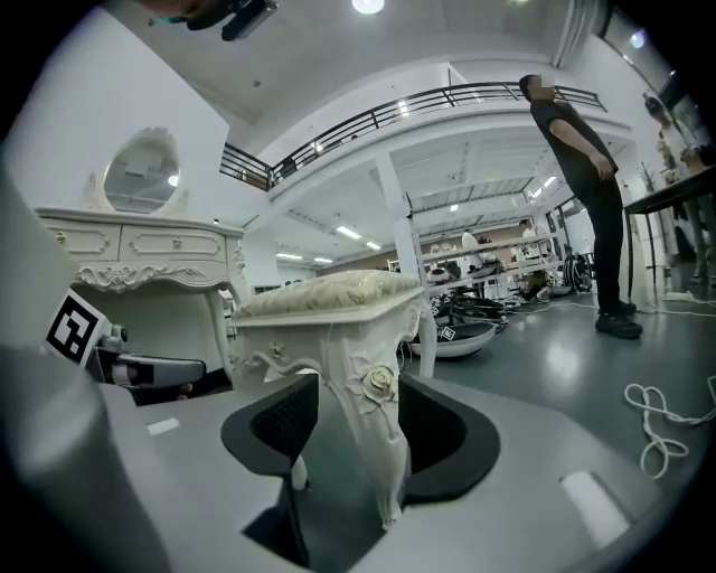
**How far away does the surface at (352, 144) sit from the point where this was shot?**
215.8 centimetres

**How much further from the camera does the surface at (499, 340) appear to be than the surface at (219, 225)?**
23.9 centimetres

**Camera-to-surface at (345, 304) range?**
13.3 centimetres

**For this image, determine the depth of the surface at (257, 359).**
19.7 centimetres

